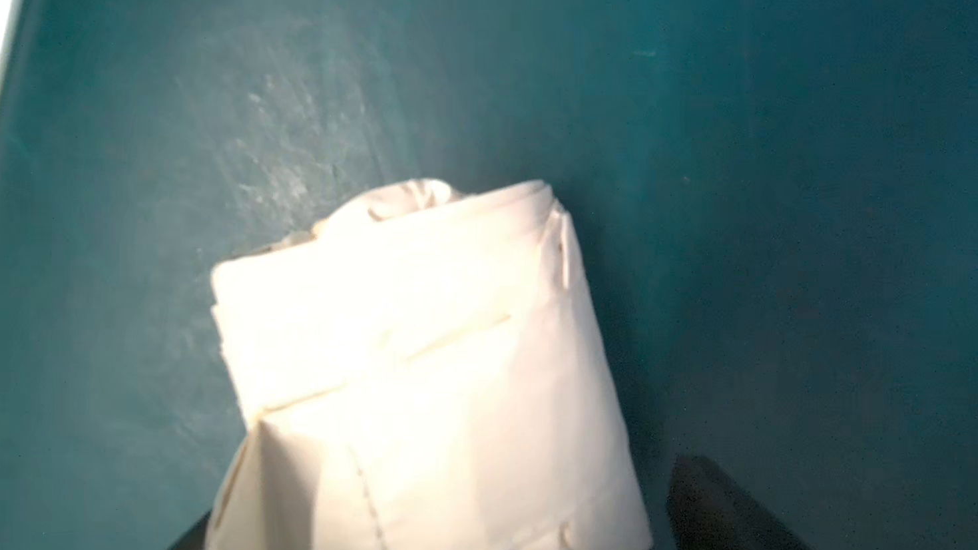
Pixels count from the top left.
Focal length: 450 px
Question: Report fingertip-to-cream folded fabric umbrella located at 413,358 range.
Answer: Approximately 4.9 centimeters.

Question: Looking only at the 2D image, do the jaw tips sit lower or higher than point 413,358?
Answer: Lower.

